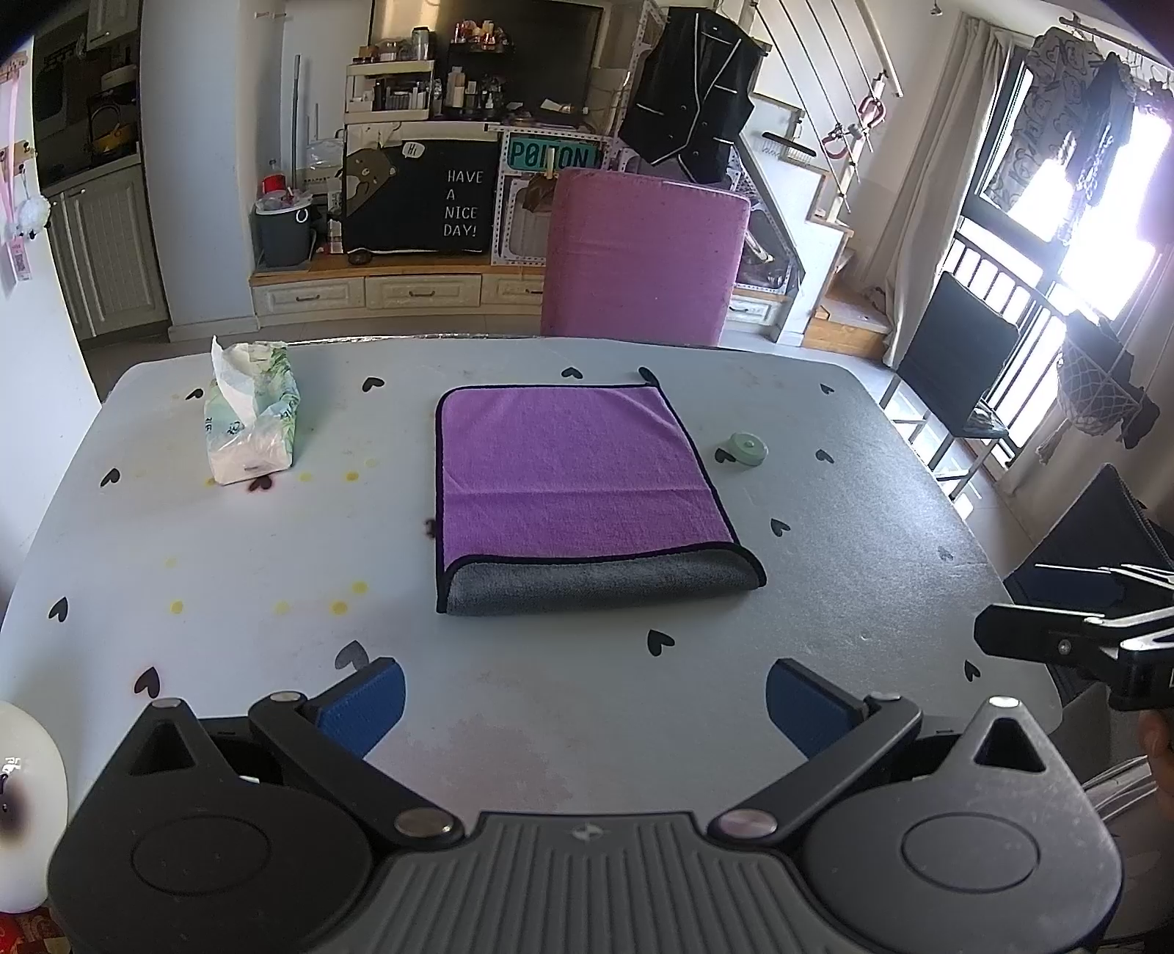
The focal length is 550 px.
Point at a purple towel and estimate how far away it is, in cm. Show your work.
Position in the image: (564, 488)
Edge pixels: (437, 502), (714, 490)
Size in the image = √((714 − 437)² + (502 − 490)²) = 277 px
Real size ≈ 30.0 cm
Distance = focal length × real size ÷ size in the image = 550 × 30.0 ÷ 277 = 59.6 cm
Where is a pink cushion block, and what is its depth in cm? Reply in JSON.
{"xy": [642, 253], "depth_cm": 187.4}
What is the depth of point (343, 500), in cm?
50.9
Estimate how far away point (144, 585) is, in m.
0.398
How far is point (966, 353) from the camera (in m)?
1.464
